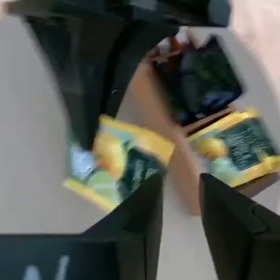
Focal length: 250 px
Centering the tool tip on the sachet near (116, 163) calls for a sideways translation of 3.4 cm left.
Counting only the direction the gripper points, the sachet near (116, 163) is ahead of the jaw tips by 3.4 cm.
